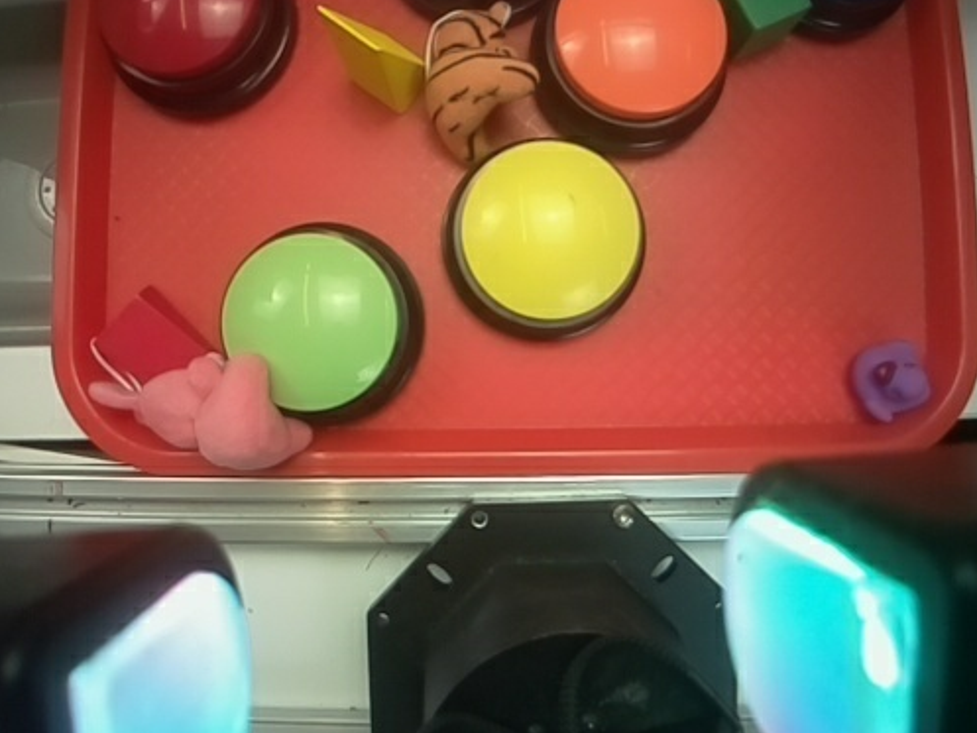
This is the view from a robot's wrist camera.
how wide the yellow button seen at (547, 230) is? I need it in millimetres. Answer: Roughly 81 mm.
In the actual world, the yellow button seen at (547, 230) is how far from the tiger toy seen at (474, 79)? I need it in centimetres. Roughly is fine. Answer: Roughly 6 cm.
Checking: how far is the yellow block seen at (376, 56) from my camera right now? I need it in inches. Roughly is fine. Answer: 9 in.
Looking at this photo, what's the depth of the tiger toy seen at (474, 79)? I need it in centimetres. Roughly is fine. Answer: Depth: 24 cm.
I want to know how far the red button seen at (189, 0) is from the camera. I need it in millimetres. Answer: It's 255 mm away.
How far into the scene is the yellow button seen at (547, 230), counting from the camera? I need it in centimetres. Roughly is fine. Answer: The yellow button seen at (547, 230) sits about 25 cm away.
